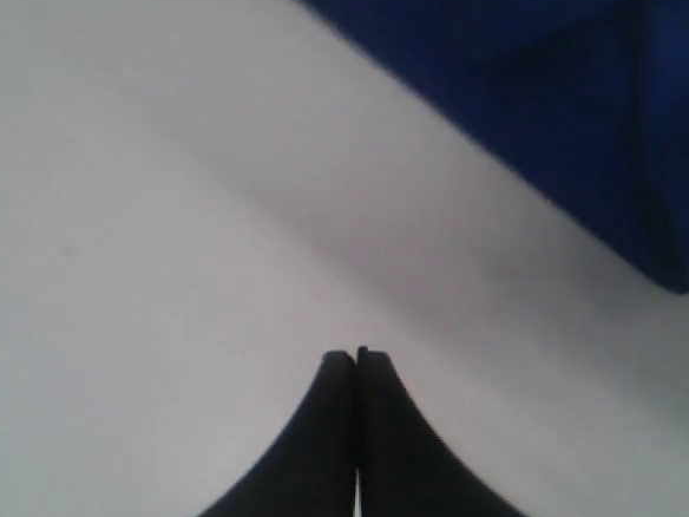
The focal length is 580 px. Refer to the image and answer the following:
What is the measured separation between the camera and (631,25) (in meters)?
0.20

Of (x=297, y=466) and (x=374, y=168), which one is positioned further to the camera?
(x=374, y=168)

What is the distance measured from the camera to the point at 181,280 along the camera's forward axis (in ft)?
0.77

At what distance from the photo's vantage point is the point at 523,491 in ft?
0.66

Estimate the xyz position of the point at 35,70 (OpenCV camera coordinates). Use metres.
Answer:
(-0.137, -0.084, 0.258)

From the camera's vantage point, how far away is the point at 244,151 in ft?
0.78

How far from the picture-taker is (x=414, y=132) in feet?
0.73

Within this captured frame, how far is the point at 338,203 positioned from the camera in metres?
0.23

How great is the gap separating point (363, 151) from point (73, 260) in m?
0.13

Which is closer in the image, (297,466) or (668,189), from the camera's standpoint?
(297,466)

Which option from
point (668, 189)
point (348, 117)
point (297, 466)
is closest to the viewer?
point (297, 466)

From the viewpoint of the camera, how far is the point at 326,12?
236mm

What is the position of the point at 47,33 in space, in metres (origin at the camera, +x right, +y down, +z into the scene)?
(-0.133, -0.101, 0.260)

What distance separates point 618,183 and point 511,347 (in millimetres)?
69

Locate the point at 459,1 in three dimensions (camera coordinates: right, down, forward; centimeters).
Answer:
(4.4, -9.7, 21.8)

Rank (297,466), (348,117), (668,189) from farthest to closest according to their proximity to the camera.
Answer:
(348,117)
(668,189)
(297,466)

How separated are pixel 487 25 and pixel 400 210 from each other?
76mm

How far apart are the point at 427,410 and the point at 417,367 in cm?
1.5

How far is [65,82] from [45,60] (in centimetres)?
1.5

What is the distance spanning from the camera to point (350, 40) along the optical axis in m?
0.23

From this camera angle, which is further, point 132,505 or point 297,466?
point 132,505

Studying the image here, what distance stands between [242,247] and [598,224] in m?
0.13

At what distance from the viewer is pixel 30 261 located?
24.7cm
